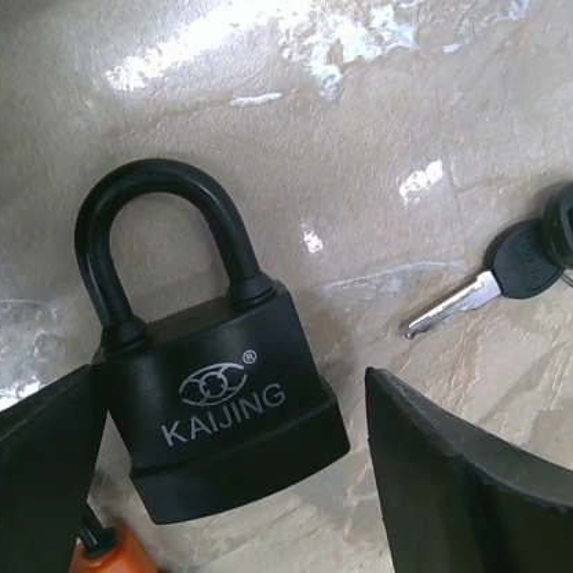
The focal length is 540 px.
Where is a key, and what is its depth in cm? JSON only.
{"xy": [519, 272], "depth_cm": 15.8}
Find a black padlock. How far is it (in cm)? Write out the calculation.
Position in the image: (222, 407)
Endpoints: (115, 171), (259, 497)
Span in the image = √((259 − 115)² + (497 − 171)²) = 356 px
True span ≈ 8.7 cm
Distance = focal length × true span ÷ span in the image = 540 × 8.7 ÷ 356 = 13.2 cm
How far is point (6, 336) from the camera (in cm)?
14.4
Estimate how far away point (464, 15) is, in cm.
13.9
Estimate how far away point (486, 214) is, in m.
0.16
